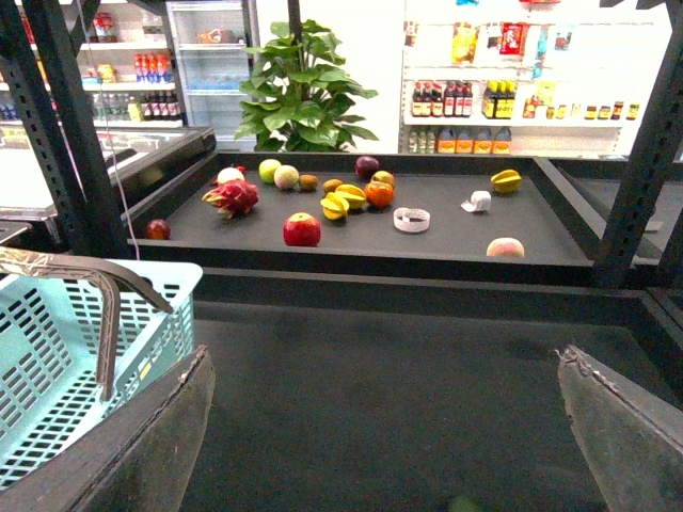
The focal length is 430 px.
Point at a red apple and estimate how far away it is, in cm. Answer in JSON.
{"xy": [302, 226], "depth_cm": 104.5}
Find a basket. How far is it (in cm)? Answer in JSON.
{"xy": [60, 383], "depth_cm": 68.6}
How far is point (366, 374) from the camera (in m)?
0.70
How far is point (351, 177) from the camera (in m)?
1.49
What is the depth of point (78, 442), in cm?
6.5
